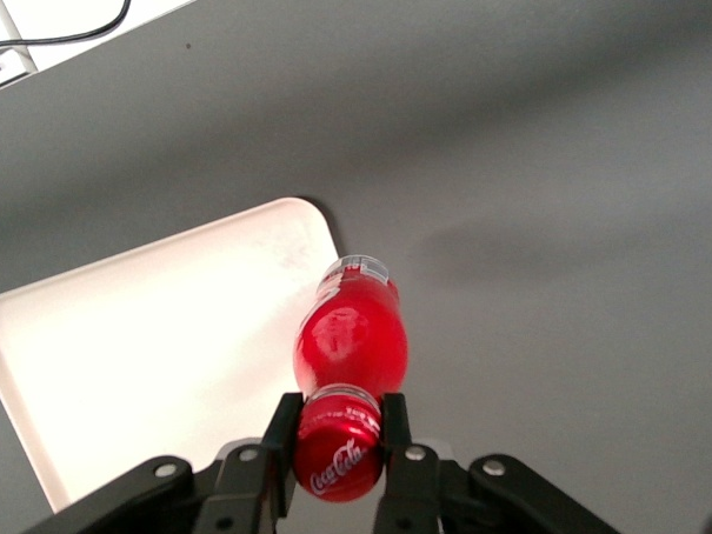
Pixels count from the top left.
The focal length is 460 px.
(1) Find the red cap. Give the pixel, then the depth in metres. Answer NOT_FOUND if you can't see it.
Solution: [338, 454], 0.13 metres
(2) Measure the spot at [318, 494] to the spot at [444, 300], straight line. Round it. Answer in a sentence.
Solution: My estimate is 0.32 metres.
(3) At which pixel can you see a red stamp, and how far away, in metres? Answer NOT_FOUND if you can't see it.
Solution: NOT_FOUND
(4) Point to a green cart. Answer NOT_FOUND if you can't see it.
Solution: NOT_FOUND
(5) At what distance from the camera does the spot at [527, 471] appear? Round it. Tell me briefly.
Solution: 0.10 metres, roughly.
